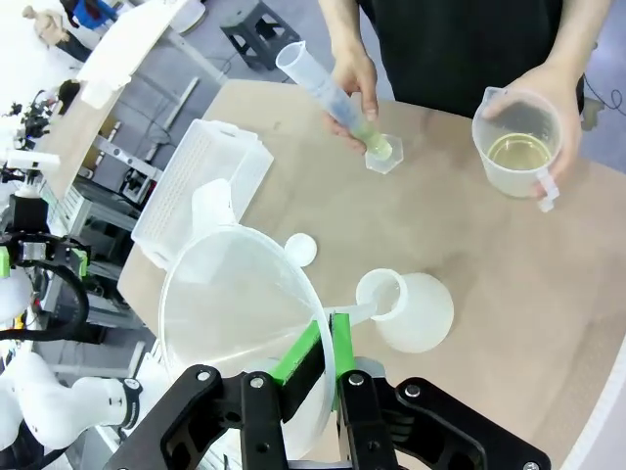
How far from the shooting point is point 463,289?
43.2 centimetres

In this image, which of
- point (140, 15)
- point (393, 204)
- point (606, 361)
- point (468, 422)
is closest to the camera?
point (468, 422)

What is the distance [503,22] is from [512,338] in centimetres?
39.7

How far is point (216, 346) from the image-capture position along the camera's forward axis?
210mm

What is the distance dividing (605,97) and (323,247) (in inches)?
61.62

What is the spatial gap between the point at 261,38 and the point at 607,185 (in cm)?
234.9

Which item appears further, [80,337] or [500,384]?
[80,337]

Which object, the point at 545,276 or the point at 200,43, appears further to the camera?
the point at 200,43

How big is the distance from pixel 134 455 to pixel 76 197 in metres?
1.752

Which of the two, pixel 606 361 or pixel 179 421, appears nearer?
pixel 179 421

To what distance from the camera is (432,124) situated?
1.709 feet

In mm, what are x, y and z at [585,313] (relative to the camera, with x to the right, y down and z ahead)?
(335, 91, 345)

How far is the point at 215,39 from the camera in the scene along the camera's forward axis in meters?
2.694

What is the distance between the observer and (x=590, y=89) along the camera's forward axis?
116.2cm

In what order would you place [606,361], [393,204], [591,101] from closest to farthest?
[606,361] → [393,204] → [591,101]

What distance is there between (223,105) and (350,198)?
44.6cm

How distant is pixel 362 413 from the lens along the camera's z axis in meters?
0.099

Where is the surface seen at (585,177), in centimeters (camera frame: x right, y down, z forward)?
(37.5, -8.8, 38.8)

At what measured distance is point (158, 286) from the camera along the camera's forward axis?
27.63 inches

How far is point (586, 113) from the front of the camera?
1.154m

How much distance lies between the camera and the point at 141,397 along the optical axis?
0.671 metres

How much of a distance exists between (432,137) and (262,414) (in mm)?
507

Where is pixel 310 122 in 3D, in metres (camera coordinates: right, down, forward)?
(-0.012, -0.220, 0.637)
